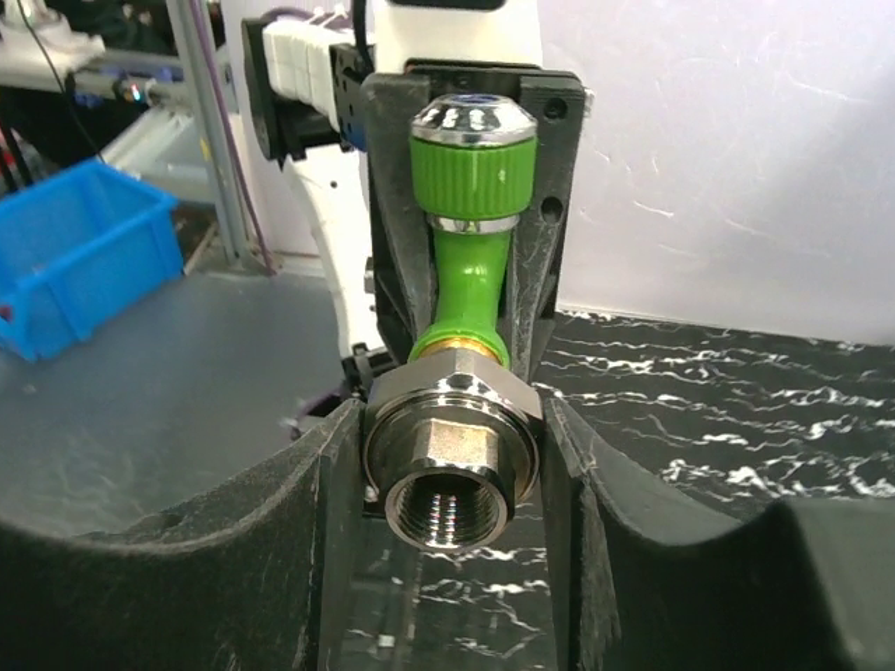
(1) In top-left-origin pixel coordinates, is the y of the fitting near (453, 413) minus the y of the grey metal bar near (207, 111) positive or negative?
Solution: Positive
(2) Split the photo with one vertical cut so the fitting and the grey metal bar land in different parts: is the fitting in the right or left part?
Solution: Right
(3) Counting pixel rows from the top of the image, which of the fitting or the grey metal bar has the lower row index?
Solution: The grey metal bar
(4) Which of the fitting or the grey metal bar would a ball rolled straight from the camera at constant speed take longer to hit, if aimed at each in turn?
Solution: The grey metal bar
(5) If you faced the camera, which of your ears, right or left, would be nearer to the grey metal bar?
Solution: Right
